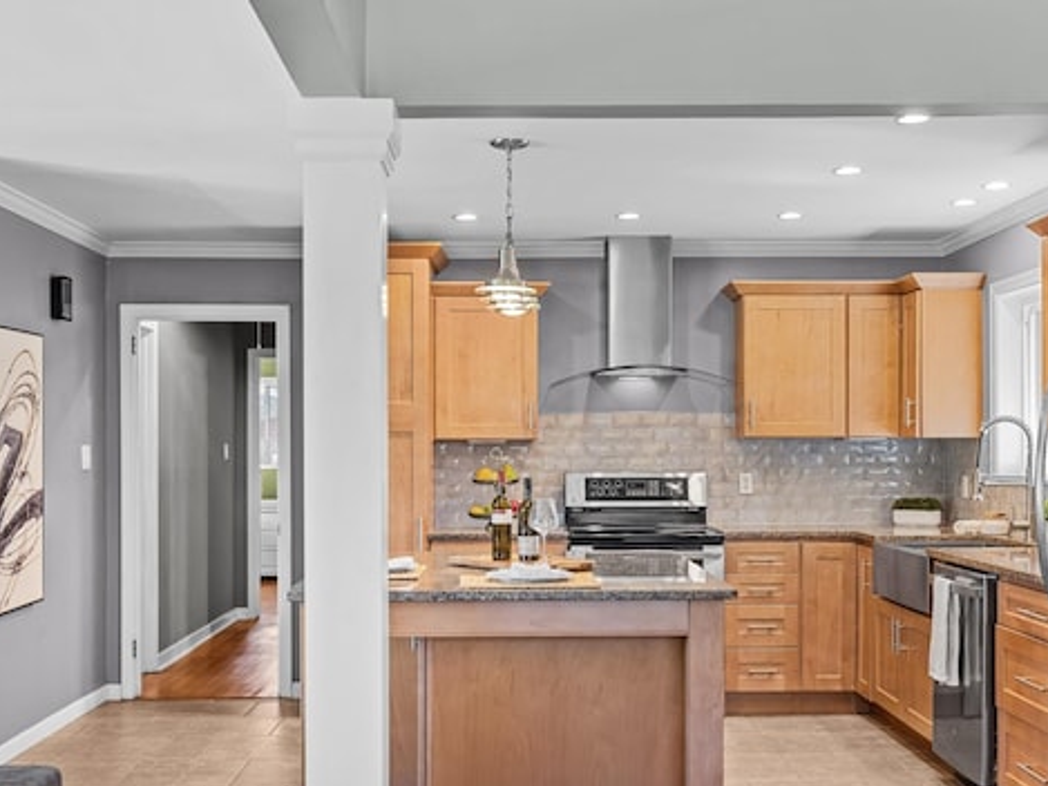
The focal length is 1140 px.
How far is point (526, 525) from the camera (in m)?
4.074
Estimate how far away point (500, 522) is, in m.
4.297
